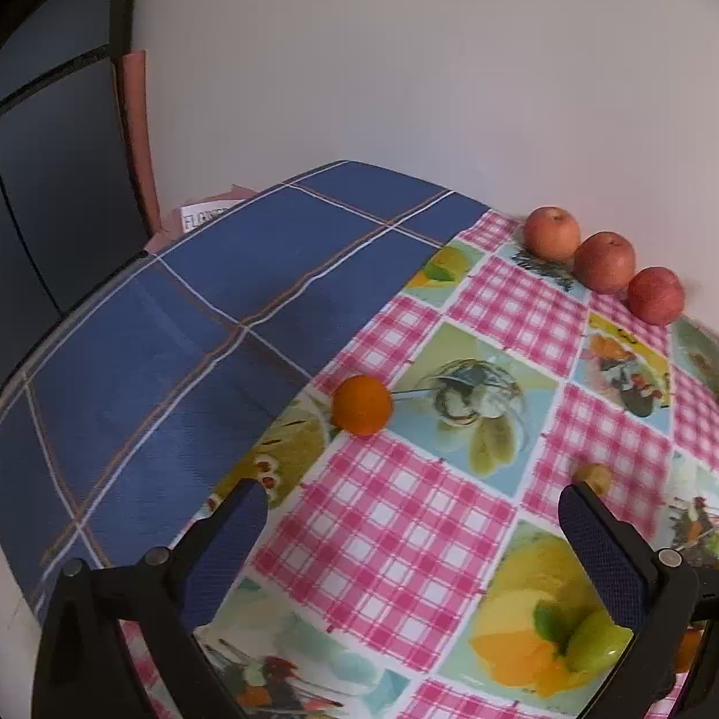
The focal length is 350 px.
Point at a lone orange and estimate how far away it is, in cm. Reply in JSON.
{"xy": [361, 404], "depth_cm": 21.2}
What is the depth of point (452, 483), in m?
0.219
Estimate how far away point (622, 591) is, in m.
0.062
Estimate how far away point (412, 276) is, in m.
0.337
